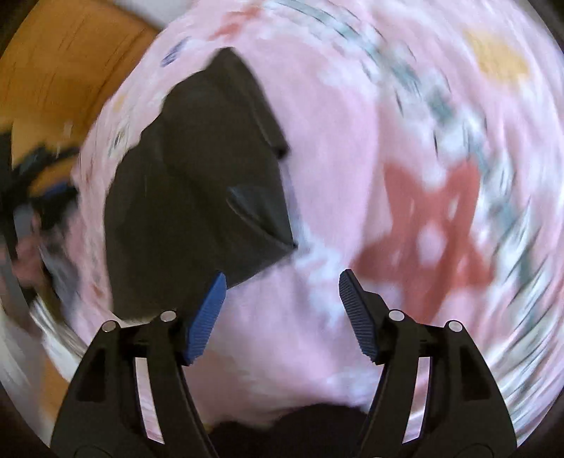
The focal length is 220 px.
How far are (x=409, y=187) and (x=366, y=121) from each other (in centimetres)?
8.2

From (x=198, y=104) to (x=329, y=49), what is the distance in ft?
0.698

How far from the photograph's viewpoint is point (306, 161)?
22.4 cm

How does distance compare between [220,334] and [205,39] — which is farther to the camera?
[205,39]

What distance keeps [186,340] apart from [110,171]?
26.86 inches

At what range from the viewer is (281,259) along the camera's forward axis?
0.221 meters

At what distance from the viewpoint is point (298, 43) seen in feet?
0.818

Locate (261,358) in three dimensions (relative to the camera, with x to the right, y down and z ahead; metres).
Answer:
(-0.026, 0.171, 0.223)

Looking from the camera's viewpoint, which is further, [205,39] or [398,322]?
[205,39]

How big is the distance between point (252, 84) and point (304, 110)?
9.7 centimetres

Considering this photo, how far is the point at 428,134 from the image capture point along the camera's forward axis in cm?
16.9

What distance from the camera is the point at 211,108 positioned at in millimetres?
277

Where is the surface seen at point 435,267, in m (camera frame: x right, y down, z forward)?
(0.140, 0.045, 0.159)

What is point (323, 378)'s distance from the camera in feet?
0.620

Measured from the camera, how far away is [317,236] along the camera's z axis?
0.691 feet

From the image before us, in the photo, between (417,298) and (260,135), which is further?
(260,135)

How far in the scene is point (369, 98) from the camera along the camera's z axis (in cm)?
19.9
